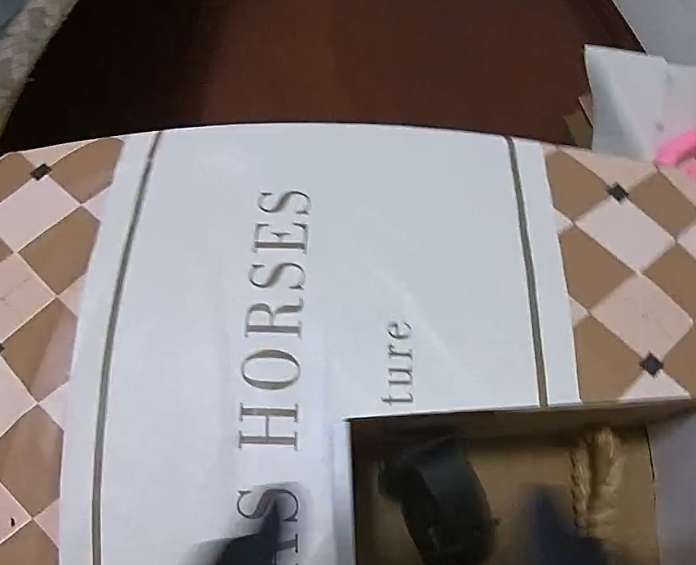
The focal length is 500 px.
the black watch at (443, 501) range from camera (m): 0.18
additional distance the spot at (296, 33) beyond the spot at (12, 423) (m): 0.80
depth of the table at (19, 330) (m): 0.24
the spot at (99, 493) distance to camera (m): 0.21
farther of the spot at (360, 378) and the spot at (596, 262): spot at (596, 262)
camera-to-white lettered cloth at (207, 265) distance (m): 0.26
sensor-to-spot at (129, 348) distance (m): 0.24
